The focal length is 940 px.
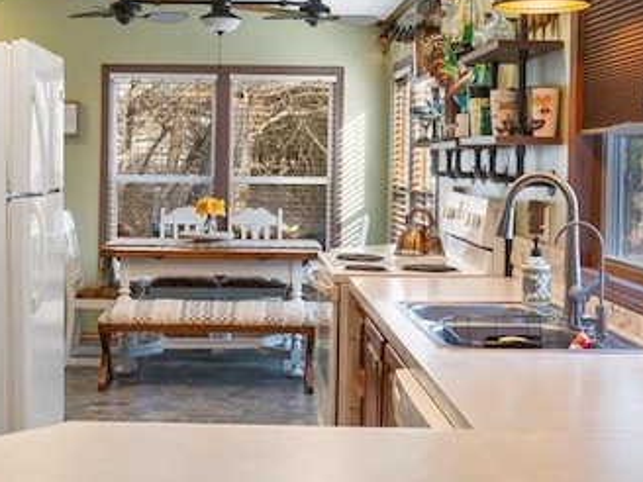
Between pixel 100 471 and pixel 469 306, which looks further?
pixel 469 306

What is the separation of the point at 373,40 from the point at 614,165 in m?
4.19

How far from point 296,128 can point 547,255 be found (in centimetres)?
382

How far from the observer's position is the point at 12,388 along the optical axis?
11.3 feet

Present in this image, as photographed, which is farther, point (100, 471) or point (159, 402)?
point (159, 402)

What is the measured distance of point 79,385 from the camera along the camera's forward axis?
541cm

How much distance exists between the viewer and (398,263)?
13.4 ft

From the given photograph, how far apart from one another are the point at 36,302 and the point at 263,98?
363cm

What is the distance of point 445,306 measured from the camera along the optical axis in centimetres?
291

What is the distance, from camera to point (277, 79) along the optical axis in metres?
6.84

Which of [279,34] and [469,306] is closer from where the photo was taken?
[469,306]

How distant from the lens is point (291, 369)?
19.0 feet

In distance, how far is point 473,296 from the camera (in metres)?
3.15

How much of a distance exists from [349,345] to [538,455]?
2243 mm

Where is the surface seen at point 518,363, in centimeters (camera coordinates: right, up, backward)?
(43, -27, -213)

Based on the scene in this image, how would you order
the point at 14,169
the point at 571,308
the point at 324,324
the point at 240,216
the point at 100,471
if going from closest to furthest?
the point at 100,471 → the point at 571,308 → the point at 14,169 → the point at 324,324 → the point at 240,216

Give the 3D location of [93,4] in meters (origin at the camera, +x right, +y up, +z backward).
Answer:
(-1.64, 1.70, -6.56)

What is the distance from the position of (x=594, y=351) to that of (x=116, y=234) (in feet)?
16.2

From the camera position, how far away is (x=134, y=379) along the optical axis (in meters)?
5.54

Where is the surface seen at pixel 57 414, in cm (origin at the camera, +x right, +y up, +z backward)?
(-113, -74, -400)

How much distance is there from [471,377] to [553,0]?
2.98 ft

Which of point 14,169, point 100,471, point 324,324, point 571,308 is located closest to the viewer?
point 100,471

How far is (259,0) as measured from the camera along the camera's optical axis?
648 cm
